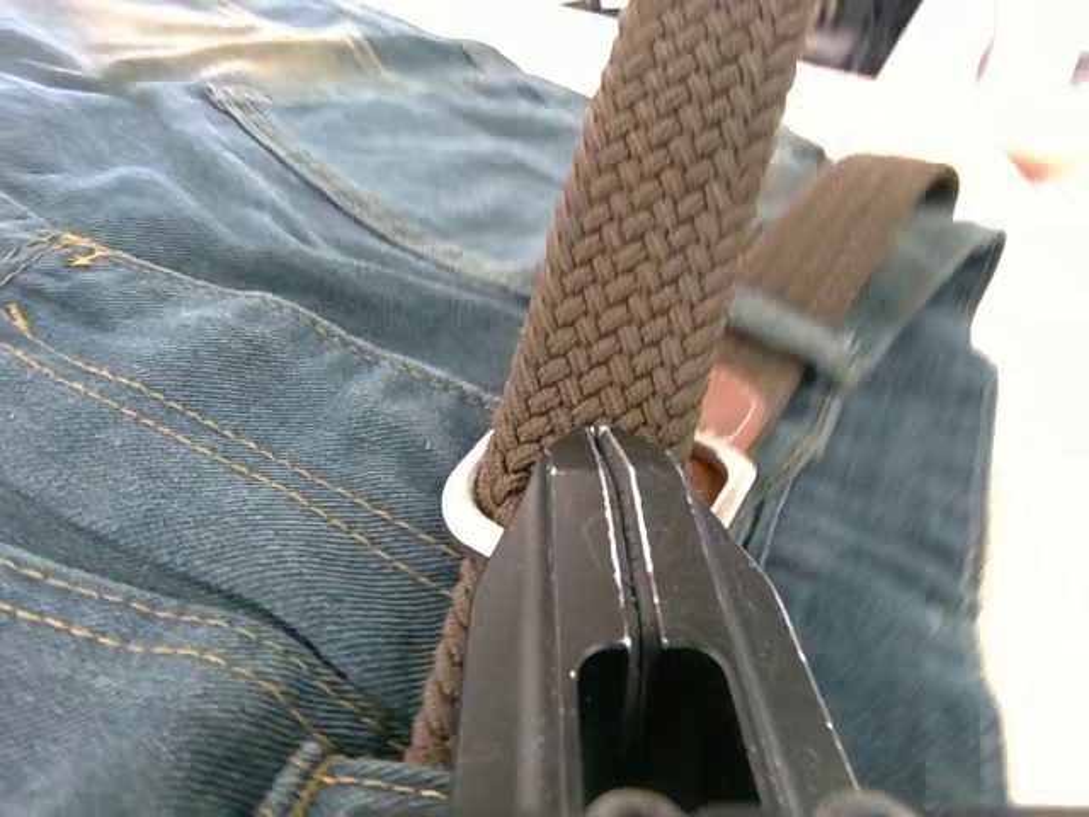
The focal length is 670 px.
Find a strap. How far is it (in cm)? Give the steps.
Location: (652, 228)
Edge pixels: (550, 230), (729, 284)
Size in pixels = √((729 − 550)² + (284 − 230)²) = 187 px
Real size ≈ 2.7 cm
Distance = focal length × real size ÷ size in pixels = 670 × 2.7 ÷ 187 = 9.7 cm
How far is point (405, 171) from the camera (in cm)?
23.7
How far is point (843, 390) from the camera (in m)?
0.153
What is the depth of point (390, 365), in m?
0.143
